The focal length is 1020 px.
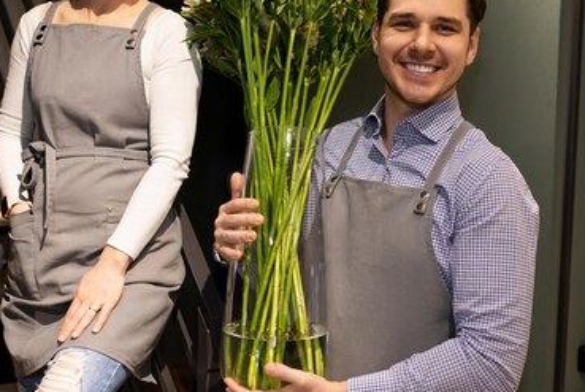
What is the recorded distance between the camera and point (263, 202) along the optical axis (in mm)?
1805

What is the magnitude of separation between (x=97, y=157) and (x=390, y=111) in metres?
0.67

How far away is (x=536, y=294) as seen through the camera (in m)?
2.32

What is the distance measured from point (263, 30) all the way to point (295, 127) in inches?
8.7

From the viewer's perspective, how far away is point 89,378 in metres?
2.05

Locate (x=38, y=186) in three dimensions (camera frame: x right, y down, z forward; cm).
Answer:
(-55, -2, 221)

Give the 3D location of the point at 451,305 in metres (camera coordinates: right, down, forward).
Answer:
(0.28, 0.19, 1.81)

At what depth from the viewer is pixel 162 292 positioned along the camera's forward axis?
87.4 inches

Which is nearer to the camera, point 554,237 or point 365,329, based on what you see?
point 365,329

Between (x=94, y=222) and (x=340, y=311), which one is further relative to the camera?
(x=94, y=222)

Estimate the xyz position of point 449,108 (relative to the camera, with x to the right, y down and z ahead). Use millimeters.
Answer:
(283, -157, 1844)

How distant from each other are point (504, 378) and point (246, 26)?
0.78 meters

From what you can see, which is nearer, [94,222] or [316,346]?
[316,346]

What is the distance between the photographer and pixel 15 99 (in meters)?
2.28

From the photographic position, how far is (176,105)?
2.16 meters

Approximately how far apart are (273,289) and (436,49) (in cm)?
50

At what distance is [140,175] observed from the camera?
2208 mm

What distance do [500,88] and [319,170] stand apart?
67 cm

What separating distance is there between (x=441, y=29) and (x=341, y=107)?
3.98 ft

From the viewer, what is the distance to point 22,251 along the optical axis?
2198 millimetres

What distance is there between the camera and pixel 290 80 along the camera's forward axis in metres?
1.96
